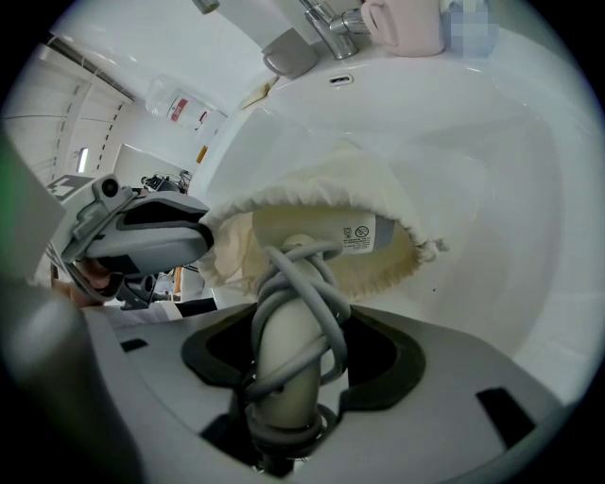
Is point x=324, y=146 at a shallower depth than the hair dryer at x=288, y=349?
nope
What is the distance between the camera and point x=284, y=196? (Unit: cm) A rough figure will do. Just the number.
8
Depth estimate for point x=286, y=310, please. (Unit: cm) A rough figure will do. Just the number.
7
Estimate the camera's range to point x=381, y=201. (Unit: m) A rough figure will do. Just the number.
0.09
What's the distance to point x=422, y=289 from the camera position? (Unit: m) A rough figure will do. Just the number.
0.14
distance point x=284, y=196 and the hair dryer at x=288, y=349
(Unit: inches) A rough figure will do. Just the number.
3
